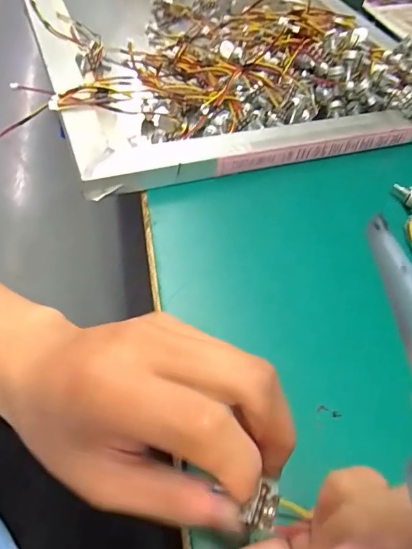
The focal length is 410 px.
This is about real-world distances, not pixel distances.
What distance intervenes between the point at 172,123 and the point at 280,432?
30.7 centimetres

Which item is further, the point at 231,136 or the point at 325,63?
the point at 325,63

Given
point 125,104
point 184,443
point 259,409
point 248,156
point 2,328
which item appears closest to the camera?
point 184,443

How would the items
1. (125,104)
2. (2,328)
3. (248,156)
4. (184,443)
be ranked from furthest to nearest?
1. (125,104)
2. (248,156)
3. (2,328)
4. (184,443)

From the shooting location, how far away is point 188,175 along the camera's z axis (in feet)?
1.144

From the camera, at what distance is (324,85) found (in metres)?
0.409

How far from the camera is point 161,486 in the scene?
0.157 meters

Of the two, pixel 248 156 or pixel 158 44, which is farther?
pixel 158 44

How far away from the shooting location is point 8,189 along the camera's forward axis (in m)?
1.879

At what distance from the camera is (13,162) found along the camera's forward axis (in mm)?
1811

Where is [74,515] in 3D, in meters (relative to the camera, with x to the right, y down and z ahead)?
(-0.105, 0.192, 0.319)

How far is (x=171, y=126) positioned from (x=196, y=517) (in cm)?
31.9

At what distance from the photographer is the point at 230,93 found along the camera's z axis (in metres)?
0.400

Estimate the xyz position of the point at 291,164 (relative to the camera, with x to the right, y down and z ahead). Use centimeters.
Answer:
(7.7, -9.9, 37.9)

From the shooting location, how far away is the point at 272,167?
375mm

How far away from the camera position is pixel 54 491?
1.064ft

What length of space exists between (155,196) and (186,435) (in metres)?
0.265

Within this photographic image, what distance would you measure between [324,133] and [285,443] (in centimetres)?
30.5

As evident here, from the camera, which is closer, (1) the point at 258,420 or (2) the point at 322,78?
(1) the point at 258,420

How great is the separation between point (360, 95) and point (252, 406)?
375mm

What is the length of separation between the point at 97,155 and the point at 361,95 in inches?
10.39

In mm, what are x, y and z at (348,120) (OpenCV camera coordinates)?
(135, -145, 397)

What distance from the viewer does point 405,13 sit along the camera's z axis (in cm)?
67.2
